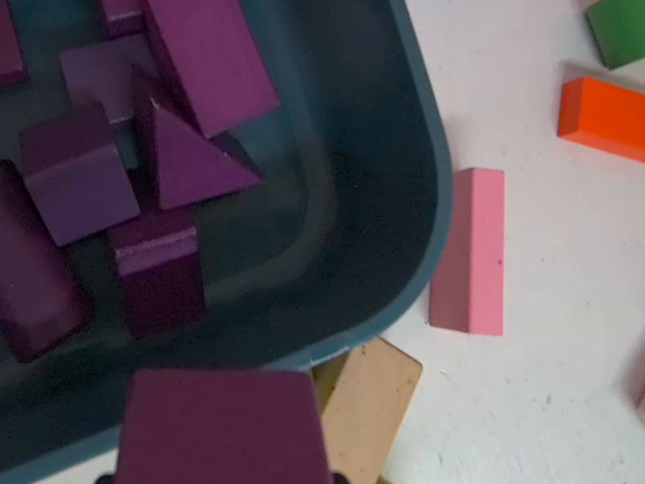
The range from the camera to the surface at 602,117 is 28 cm.
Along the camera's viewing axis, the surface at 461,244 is 25 cm out.
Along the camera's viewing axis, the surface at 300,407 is 9 cm out.
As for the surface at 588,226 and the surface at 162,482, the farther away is the surface at 588,226.
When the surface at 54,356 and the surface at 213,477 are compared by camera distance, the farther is the surface at 54,356.
